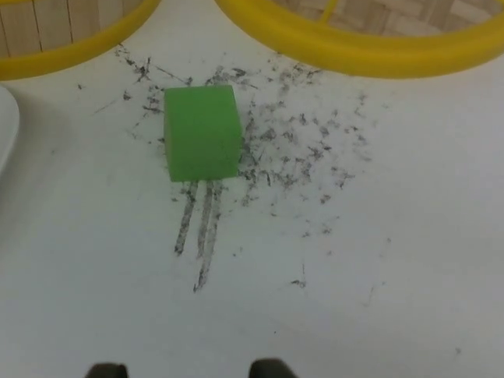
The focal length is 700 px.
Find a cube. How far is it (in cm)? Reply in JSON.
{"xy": [203, 132], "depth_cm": 33.9}
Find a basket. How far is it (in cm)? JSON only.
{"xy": [13, 7], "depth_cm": 36.8}
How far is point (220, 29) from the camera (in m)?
0.431
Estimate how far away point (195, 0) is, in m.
0.447
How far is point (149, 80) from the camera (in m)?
0.407
